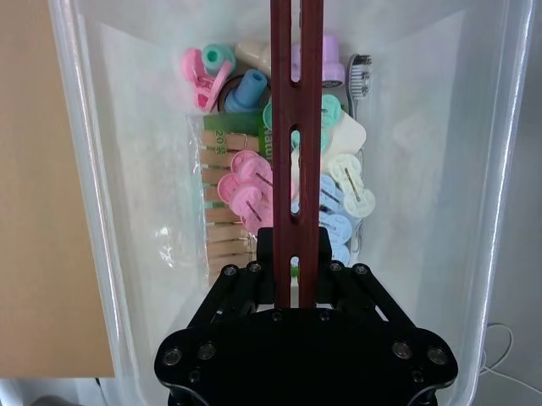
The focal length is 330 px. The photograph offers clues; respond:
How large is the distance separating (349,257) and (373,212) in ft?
0.182

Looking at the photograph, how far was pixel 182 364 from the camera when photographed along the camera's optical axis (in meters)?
0.105

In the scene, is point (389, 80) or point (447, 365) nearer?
point (447, 365)

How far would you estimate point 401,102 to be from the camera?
0.855 ft

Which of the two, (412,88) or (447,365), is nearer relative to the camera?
(447,365)

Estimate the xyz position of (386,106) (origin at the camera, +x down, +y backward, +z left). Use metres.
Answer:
(-0.078, -0.264, -0.094)

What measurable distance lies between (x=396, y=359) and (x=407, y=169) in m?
0.200

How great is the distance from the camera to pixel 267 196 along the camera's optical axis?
0.792ft

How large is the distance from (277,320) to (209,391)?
0.033 metres

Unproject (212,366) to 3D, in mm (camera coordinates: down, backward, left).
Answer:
(52, -104, 18)

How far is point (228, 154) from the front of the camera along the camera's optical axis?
0.250 metres

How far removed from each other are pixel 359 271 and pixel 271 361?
65 mm

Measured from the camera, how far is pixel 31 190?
35.0cm

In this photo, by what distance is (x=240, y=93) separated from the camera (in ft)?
0.795

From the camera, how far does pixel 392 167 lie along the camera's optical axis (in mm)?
279

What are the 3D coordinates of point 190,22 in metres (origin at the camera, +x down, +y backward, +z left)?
(-0.135, -0.246, 0.058)

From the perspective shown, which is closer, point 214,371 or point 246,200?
point 214,371

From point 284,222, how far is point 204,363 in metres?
0.065

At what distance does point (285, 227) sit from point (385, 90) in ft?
0.566

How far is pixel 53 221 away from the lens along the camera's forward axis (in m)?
0.361

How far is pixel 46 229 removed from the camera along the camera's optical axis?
0.365 meters
